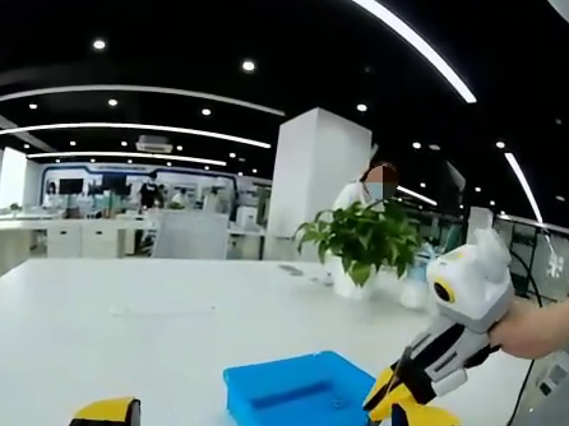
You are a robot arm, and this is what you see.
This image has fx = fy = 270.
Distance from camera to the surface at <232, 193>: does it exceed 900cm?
no
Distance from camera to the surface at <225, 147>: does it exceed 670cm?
no
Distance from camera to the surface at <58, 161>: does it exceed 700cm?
no
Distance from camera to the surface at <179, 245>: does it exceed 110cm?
yes
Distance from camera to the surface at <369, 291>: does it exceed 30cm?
yes
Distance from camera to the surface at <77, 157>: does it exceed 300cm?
yes
